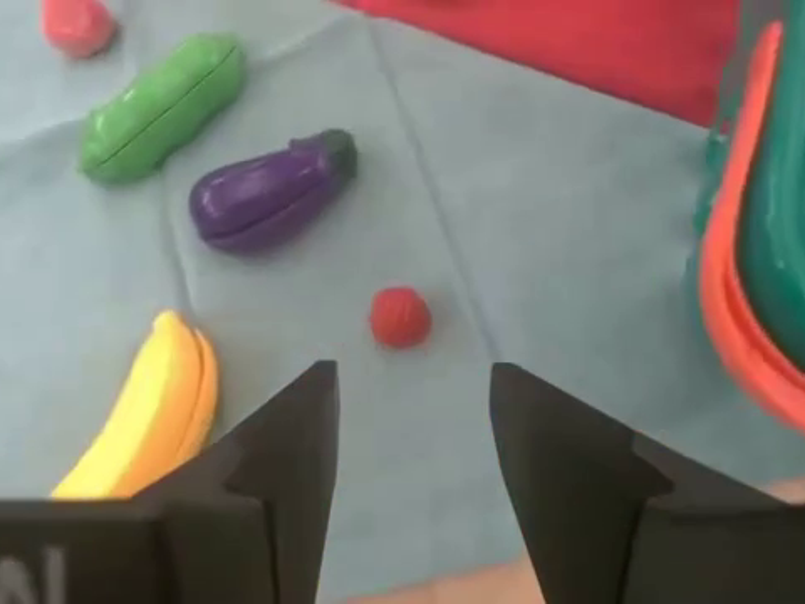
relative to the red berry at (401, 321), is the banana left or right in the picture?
Left.
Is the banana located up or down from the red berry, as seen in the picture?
Down.
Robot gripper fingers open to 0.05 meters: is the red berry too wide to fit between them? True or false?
False.
